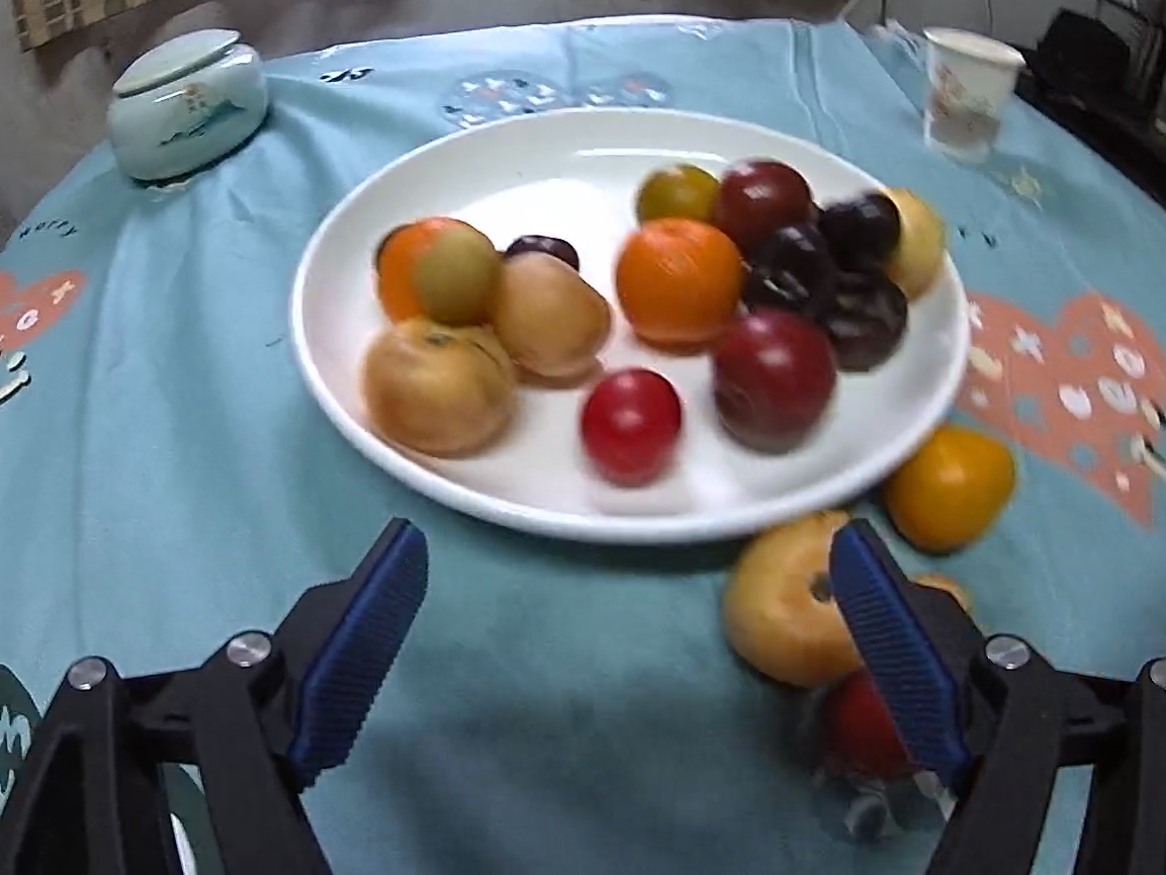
> I'd like to know the width of the tan fruit seen at (437, 385).
2 inches
> How far is the paper cup from where the picture was taken?
13 inches
> which one closer to camera, the white plate or the tan fruit seen at (437, 385)?
The tan fruit
